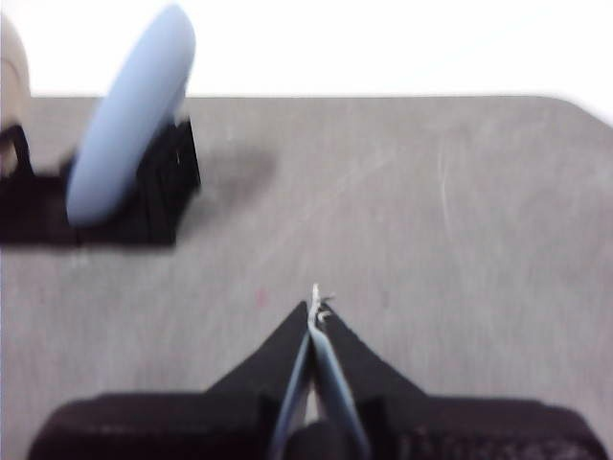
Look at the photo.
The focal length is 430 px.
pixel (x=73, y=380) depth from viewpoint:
25.5 centimetres.
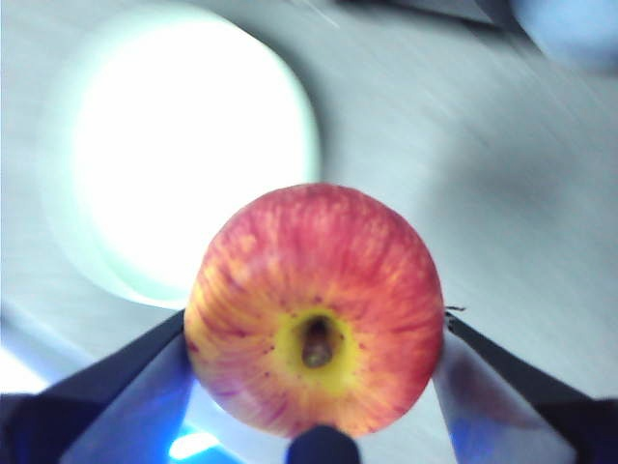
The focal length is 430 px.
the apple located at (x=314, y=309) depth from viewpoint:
10.8 centimetres.
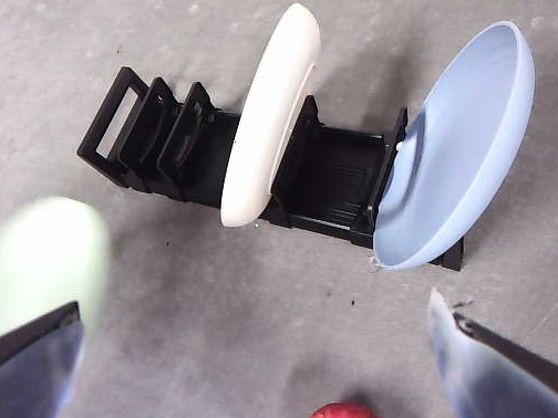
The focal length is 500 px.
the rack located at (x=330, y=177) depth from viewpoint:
51.4 centimetres.
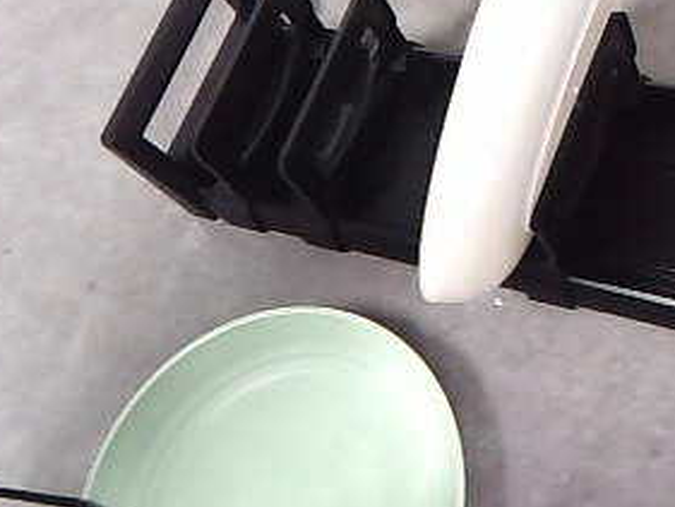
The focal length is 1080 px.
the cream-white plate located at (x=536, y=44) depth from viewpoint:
34.4 centimetres.
